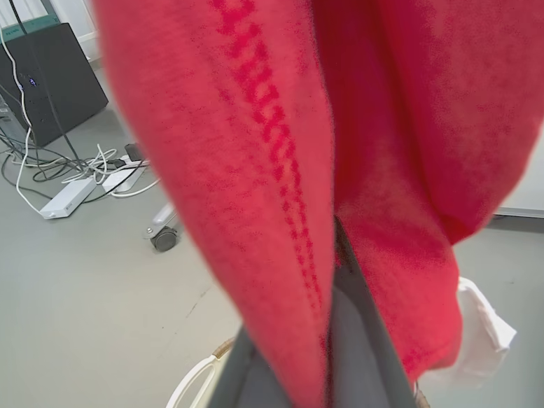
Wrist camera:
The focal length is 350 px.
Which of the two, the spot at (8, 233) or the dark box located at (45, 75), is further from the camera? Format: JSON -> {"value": "dark box located at (45, 75)"}
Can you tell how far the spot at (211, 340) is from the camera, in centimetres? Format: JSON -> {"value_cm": 66.4}
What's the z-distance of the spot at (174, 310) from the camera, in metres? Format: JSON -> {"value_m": 0.747}
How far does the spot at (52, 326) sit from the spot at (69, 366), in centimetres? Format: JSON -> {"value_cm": 13.9}
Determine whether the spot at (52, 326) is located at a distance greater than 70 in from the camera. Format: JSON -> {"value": false}
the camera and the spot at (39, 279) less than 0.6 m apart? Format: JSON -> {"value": false}
